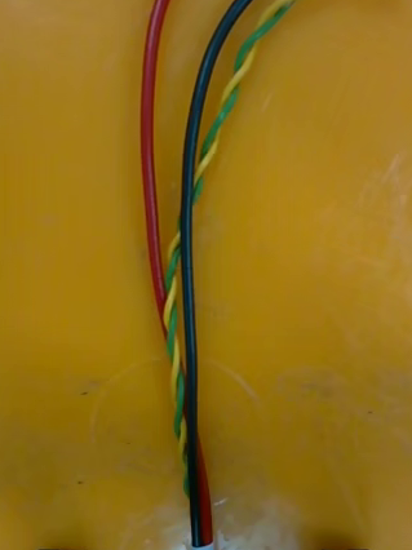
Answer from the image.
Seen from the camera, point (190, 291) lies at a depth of 84 millimeters.
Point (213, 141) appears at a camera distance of 81 millimeters.
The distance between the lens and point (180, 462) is 91 millimeters.
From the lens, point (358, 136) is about 80 millimeters away.
